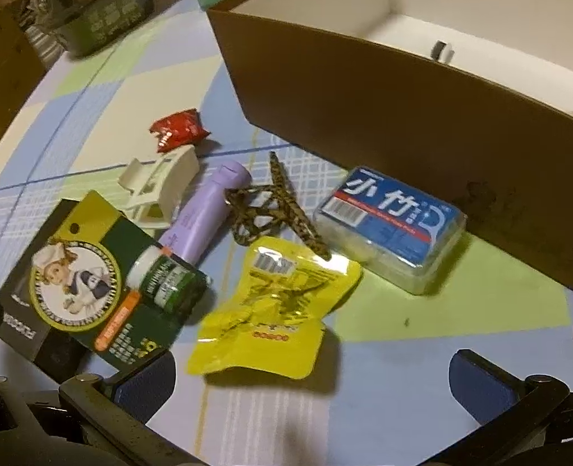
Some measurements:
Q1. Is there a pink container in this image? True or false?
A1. false

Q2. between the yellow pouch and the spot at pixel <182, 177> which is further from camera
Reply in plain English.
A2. The spot at pixel <182, 177> is more distant.

